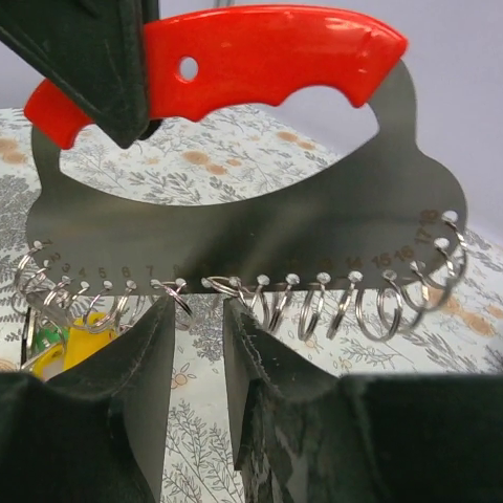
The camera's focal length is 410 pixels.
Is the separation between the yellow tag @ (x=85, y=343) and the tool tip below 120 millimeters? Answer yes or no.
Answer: yes
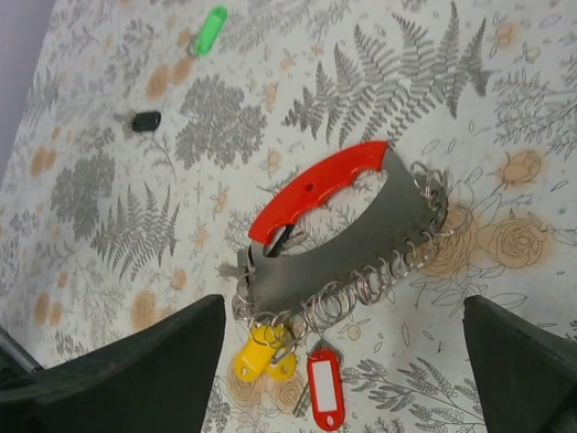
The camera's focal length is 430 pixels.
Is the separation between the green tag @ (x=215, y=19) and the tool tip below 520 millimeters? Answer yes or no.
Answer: yes
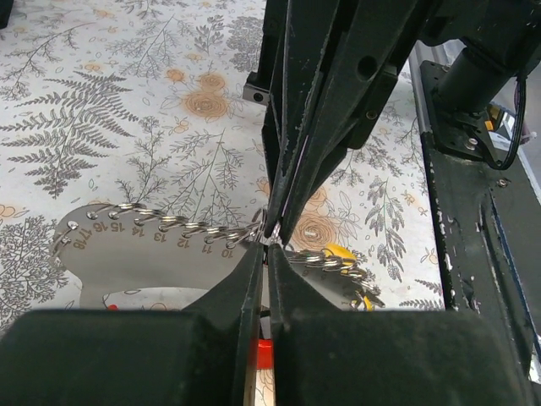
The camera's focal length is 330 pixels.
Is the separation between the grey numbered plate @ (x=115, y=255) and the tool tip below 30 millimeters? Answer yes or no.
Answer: no
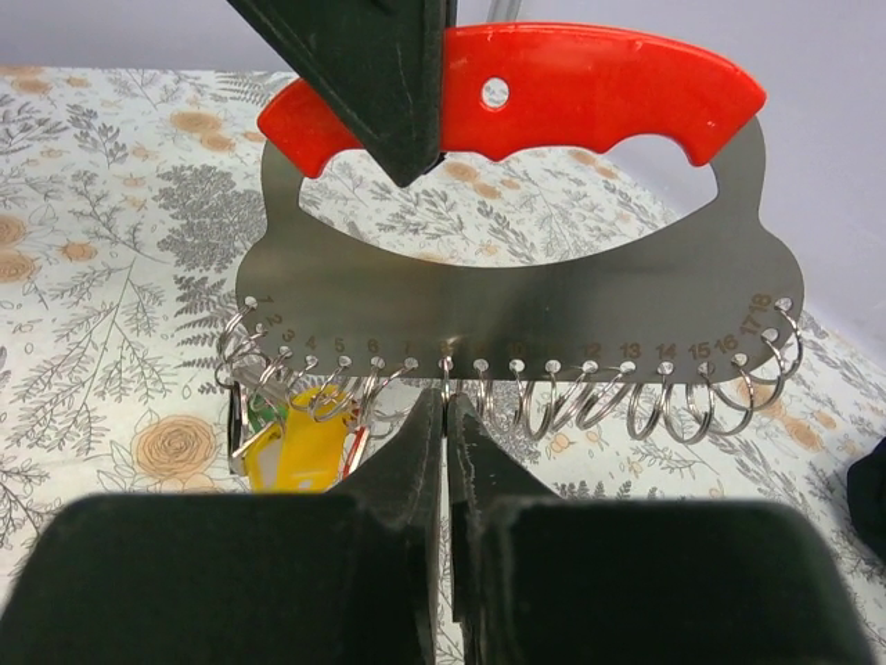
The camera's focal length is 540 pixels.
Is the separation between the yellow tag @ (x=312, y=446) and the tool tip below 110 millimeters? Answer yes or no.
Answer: yes
